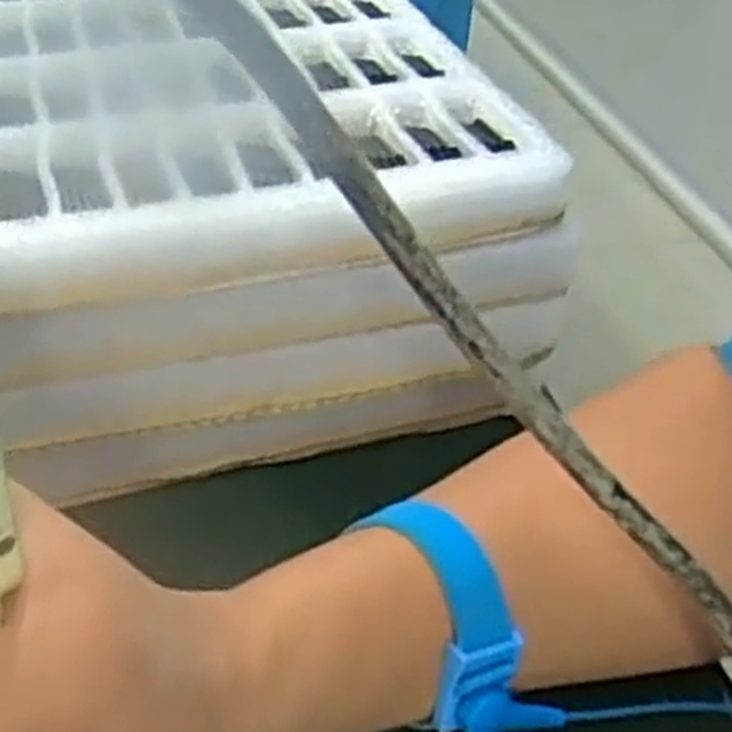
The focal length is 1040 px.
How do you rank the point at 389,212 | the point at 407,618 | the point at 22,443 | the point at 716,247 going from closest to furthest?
the point at 389,212 → the point at 407,618 → the point at 22,443 → the point at 716,247

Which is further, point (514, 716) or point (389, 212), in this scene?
point (514, 716)

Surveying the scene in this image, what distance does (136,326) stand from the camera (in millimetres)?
403

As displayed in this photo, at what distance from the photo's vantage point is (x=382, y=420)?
1.545ft

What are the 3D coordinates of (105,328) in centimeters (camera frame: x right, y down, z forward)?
(-10.1, -1.5, 40.0)

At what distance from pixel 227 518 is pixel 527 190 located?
0.18m

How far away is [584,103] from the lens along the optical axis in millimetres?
2038

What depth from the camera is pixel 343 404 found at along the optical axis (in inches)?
17.84

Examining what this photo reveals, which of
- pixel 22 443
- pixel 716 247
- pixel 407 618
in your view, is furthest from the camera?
pixel 716 247

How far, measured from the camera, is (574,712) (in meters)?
0.36

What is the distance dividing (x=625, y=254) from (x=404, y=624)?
1.65m

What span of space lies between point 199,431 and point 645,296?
1.56 meters

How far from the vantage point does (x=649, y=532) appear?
0.29 meters

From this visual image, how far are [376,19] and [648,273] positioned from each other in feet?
4.69

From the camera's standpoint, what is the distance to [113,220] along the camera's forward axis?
1.261 feet

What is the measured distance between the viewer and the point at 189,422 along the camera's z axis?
434mm

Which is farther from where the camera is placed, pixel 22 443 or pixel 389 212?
pixel 22 443

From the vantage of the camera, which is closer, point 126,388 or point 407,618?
point 407,618

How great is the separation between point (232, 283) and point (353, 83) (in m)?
0.14

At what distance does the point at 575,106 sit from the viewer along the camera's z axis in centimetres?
202.1

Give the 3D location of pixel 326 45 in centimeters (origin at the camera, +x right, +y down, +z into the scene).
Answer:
(-2.0, -16.3, 51.2)

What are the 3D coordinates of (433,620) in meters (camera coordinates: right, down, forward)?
(0.018, 0.070, 0.321)

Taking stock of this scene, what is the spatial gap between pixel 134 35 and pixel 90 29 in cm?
3.1
